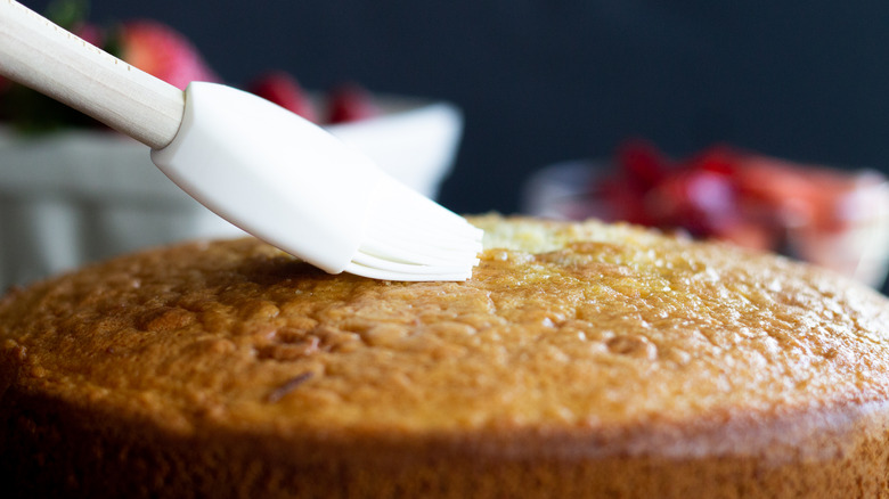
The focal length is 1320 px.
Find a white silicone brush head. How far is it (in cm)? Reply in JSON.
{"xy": [311, 191], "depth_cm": 31.8}
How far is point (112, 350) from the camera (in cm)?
31.9
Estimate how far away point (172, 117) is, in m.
0.307
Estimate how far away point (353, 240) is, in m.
0.324
